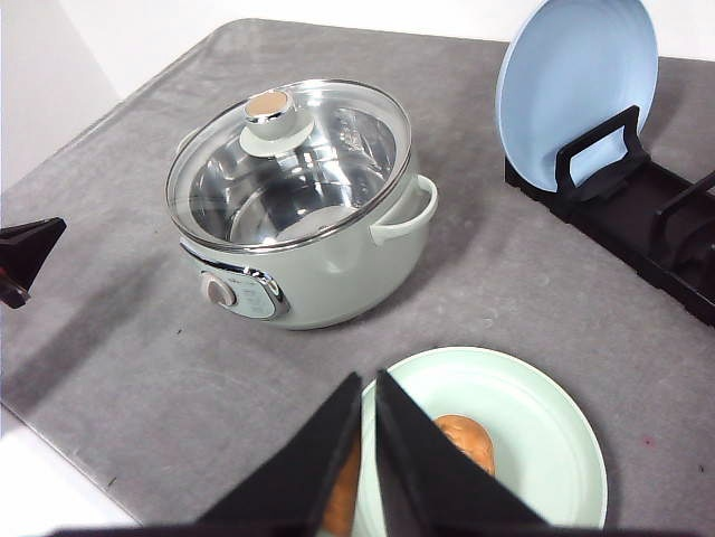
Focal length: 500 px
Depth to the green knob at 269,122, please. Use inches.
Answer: 17.0
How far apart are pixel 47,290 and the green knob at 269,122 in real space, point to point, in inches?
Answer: 15.9
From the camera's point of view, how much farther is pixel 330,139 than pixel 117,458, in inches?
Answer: 3.7
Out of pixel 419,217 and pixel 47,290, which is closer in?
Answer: pixel 419,217
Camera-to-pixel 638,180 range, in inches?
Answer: 21.4
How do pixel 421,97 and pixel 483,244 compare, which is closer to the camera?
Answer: pixel 483,244
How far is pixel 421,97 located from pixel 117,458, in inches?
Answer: 23.2
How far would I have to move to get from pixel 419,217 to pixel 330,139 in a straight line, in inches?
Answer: 7.7
